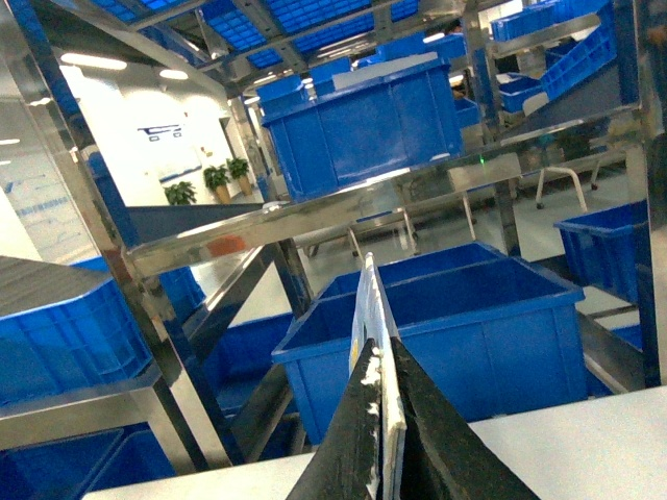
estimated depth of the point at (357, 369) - 84 mm.
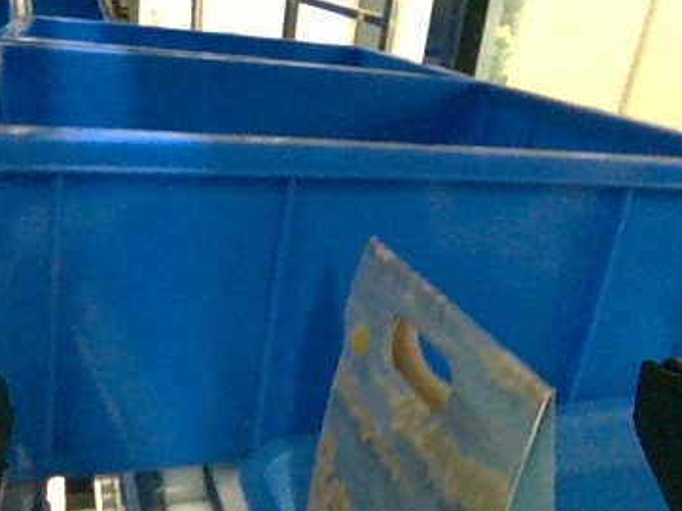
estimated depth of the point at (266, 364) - 367 mm.
